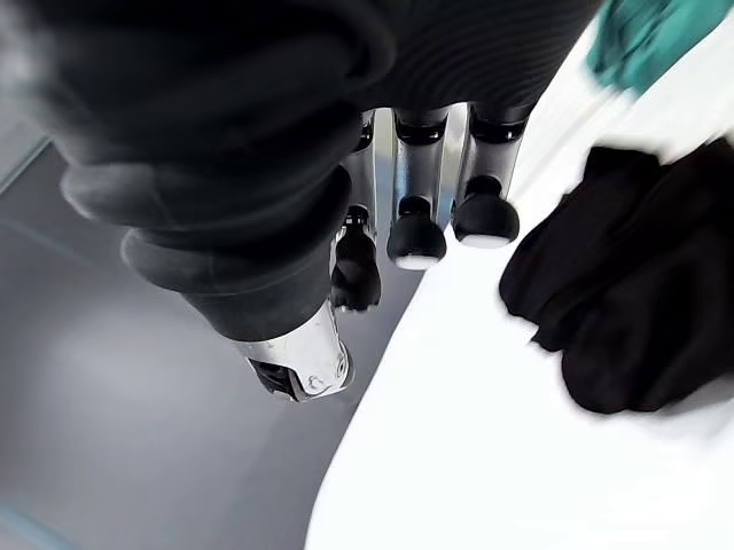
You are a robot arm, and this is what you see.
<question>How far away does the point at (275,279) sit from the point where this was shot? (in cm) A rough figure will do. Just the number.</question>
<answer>7</answer>
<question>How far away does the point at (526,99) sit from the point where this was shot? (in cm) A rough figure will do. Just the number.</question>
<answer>9</answer>
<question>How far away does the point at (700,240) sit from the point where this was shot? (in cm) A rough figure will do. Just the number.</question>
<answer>13</answer>
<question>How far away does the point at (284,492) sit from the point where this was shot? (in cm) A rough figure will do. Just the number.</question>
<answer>83</answer>
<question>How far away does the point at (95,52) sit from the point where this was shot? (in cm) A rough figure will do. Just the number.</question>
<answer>4</answer>
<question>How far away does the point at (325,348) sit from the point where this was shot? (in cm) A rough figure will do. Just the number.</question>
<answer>11</answer>
